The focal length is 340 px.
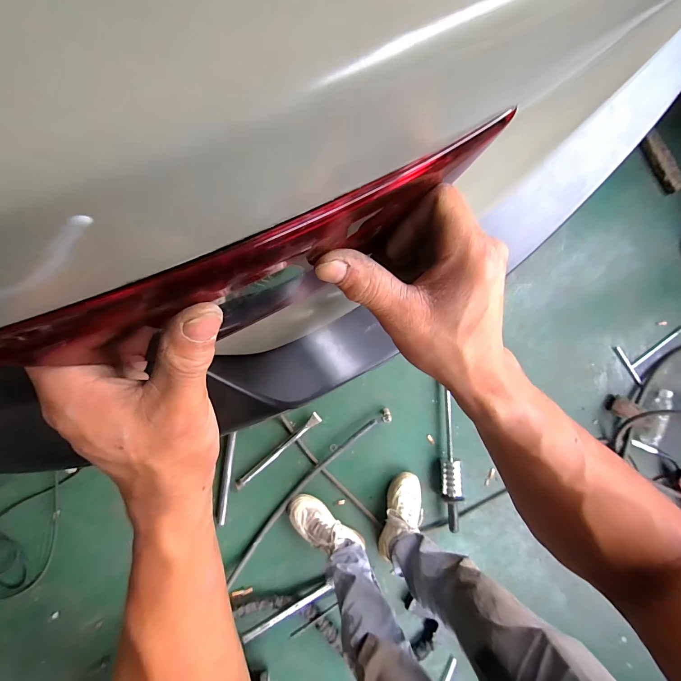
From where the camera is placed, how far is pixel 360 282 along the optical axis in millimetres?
183

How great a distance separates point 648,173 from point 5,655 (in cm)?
275.9

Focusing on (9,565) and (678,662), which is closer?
(678,662)

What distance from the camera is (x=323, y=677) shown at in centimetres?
112.9

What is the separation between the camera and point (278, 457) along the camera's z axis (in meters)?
1.048

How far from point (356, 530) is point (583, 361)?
3.227 feet

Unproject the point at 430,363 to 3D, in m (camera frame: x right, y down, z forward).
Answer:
(0.054, 0.014, 0.203)

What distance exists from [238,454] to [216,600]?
2.875 feet

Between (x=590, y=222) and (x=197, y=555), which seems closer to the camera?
(x=197, y=555)

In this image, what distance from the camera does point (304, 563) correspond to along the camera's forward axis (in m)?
1.067

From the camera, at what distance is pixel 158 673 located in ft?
0.600

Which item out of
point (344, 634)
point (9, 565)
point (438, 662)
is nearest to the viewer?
point (344, 634)

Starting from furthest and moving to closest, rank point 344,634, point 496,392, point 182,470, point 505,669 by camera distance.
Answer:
point 344,634 > point 505,669 > point 496,392 > point 182,470

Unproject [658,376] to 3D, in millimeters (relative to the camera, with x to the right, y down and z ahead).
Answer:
(1152, 130, 1218)

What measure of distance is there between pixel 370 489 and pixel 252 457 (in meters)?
0.388

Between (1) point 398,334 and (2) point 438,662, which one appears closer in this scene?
(1) point 398,334

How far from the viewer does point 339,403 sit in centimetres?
106.5

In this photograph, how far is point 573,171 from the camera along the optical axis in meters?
0.497

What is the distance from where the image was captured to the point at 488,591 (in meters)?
0.623

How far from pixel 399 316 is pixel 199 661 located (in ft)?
0.759

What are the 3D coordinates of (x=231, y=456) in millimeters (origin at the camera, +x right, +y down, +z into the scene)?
(-332, 352, 1024)

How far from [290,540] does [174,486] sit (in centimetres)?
104.7

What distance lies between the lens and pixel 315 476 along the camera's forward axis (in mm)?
1059
